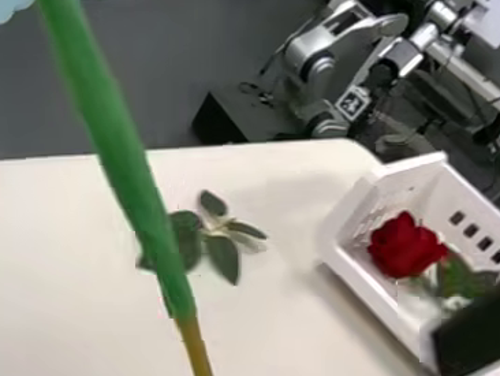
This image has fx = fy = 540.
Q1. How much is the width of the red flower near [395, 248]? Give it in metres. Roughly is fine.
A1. Best guess: 0.07 metres.

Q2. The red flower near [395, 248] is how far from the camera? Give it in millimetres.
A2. Around 619 millimetres.

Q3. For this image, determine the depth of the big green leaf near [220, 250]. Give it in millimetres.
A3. The camera is 522 millimetres from the big green leaf near [220, 250].

